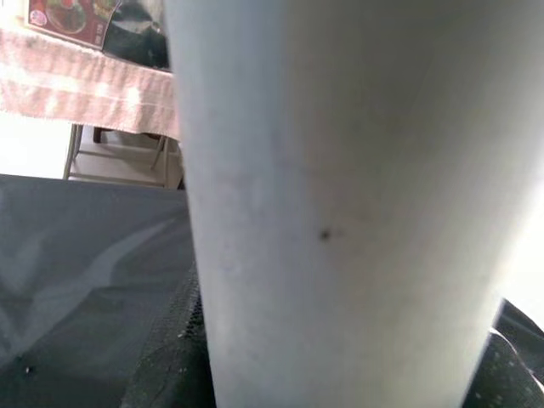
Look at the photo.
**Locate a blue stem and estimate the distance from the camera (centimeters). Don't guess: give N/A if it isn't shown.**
N/A

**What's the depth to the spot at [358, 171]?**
~4.7 cm

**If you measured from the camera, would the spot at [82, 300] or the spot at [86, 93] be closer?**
the spot at [82, 300]

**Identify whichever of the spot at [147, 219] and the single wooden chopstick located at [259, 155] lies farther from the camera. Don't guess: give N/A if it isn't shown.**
N/A

